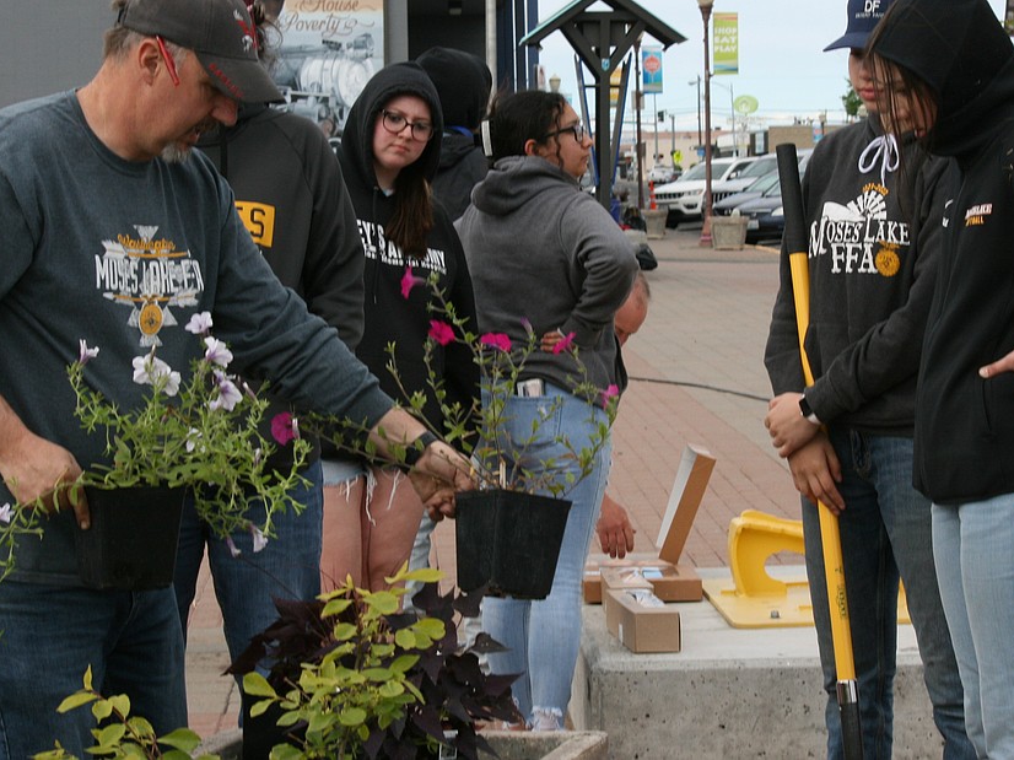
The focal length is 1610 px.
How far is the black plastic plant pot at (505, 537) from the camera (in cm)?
277.0
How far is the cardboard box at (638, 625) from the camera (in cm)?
448.0
